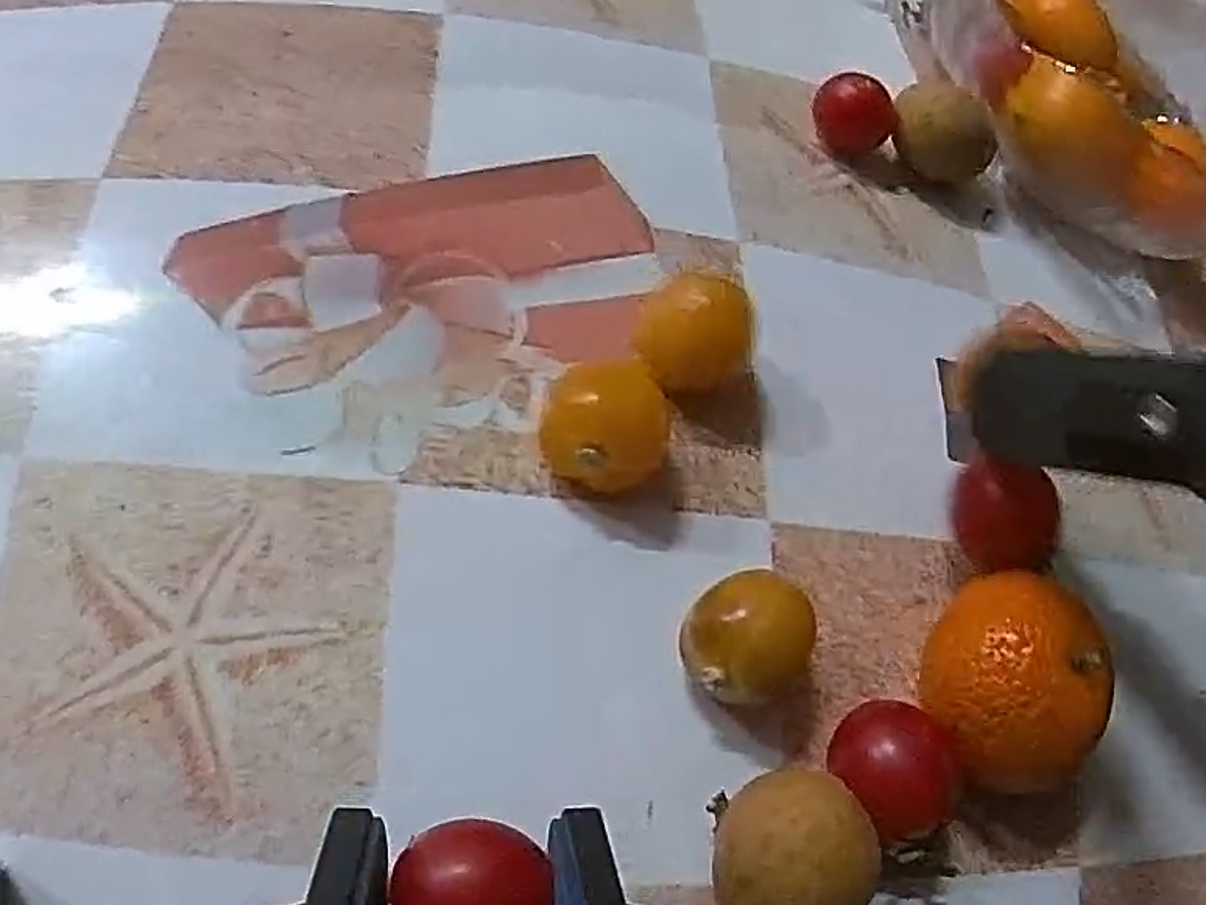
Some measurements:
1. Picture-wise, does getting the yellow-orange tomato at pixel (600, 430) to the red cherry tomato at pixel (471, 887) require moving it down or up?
Down.
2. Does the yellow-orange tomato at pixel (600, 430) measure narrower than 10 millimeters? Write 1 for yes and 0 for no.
0
